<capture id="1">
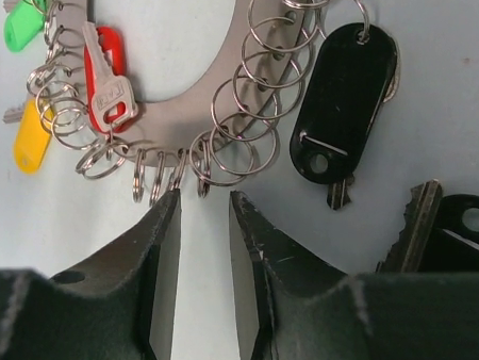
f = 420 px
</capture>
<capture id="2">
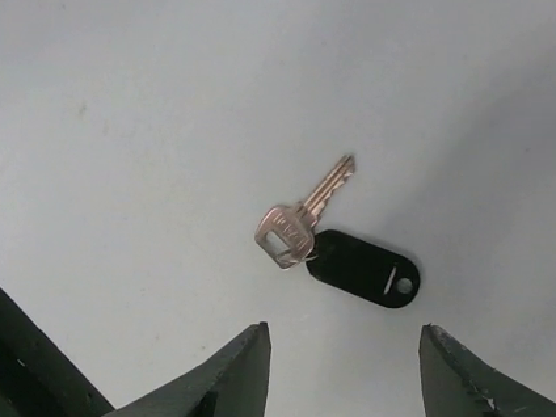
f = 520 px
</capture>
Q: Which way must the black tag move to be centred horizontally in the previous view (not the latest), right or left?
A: Left
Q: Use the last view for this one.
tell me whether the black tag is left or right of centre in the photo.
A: Right
